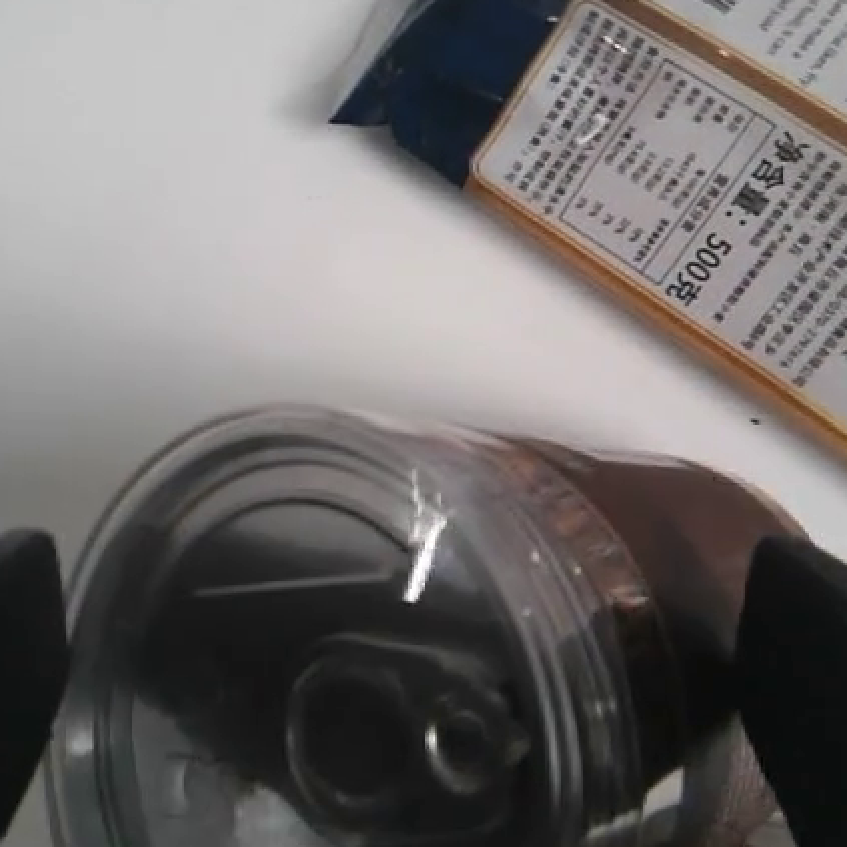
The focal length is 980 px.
1. Depth estimate for the silver pull-tab lid at pixel (355, 723), please. (Unit: metres)
Don't guess: give "not visible" if it isn't shown.
0.105 meters
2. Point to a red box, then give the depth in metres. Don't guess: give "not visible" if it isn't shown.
not visible
3. Find a flat packet. Give the pixel, then the depth in metres. Don't guess: give "not visible" if it isn't shown.
(753, 203), 0.203 meters
